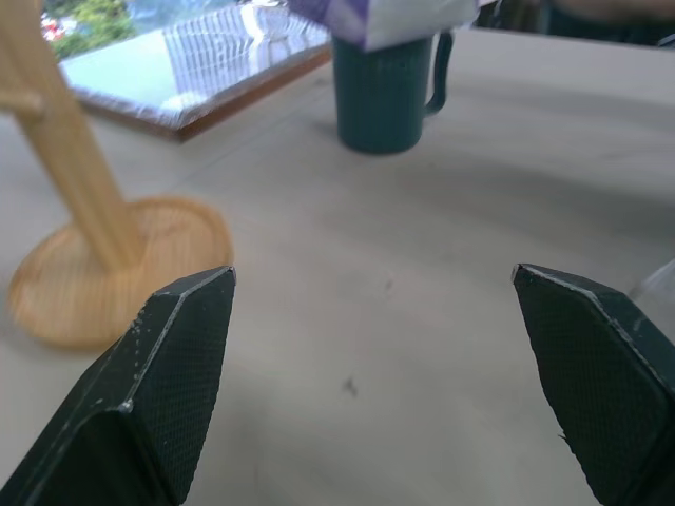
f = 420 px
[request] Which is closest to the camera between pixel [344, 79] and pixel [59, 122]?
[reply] pixel [59, 122]
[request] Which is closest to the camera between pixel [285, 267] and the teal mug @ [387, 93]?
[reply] pixel [285, 267]
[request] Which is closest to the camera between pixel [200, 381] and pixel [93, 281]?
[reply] pixel [200, 381]
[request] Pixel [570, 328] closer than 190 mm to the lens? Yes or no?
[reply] yes
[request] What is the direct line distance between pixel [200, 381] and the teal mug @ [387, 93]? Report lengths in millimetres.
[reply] 270
